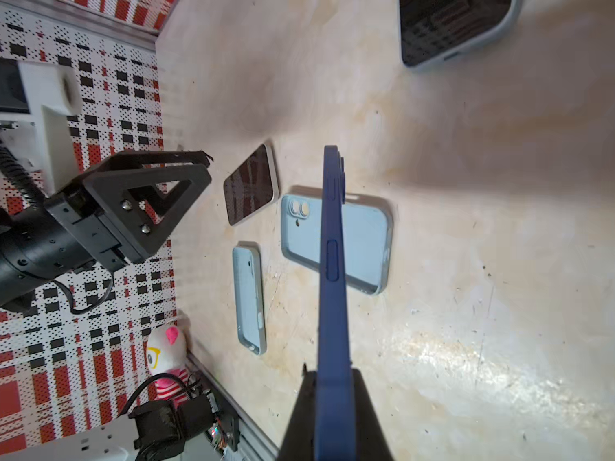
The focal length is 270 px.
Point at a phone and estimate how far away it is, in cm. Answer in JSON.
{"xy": [445, 27], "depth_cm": 17.5}
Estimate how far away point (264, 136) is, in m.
0.356
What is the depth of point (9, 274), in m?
0.210
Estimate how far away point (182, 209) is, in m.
0.235
